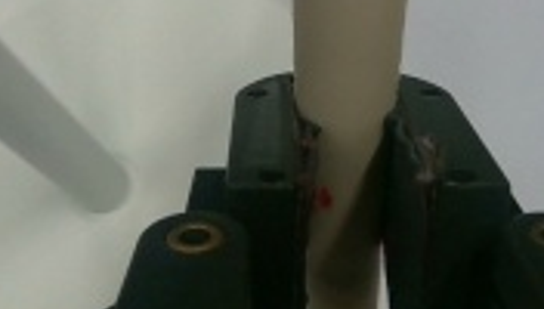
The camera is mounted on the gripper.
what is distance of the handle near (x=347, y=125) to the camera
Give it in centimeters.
9.1 cm
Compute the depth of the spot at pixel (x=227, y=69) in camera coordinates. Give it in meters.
0.246 m
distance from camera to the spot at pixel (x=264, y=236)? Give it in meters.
0.079 m
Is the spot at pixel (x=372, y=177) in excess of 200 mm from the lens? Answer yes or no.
no
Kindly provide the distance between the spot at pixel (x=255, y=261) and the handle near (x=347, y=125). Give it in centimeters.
2.3 cm
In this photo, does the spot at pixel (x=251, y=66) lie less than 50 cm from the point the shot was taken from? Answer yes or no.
yes
